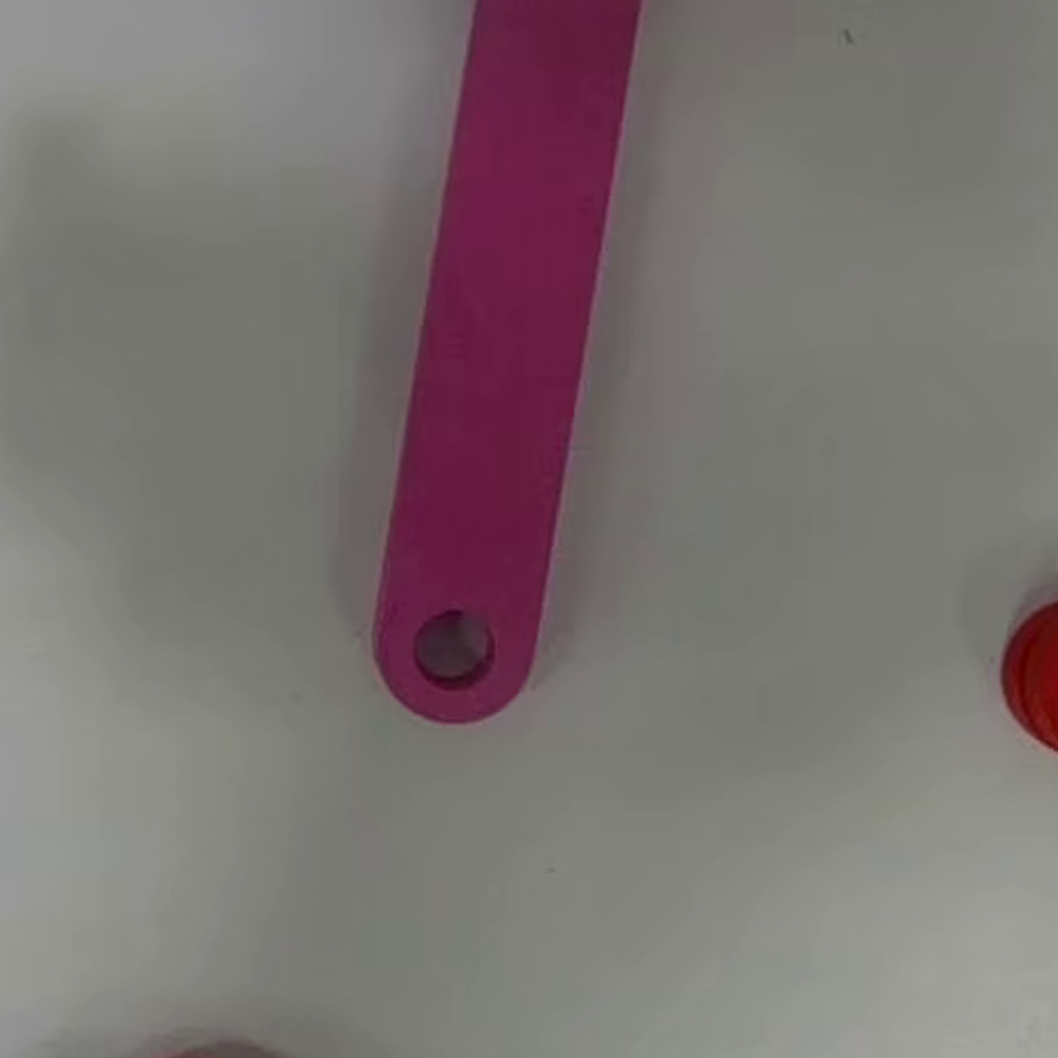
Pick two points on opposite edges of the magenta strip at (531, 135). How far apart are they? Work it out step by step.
True span ≈ 1.8 cm
Endpoints: (456, 123), (619, 150)
Span in the image = √((619 − 456)² + (150 − 123)²) = 165 px
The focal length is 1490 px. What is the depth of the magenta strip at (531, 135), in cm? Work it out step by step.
Distance = focal length × true span / span in the image = 1490 × 1.8 / 165 = 16.3 cm
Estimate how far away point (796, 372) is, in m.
0.172
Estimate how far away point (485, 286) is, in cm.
16.4
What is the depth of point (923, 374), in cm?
17.2
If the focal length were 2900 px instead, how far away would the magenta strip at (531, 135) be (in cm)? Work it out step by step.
Distance = focal length × true span / span in the image = 2900 × 1.8 / 165 = 31.6 cm
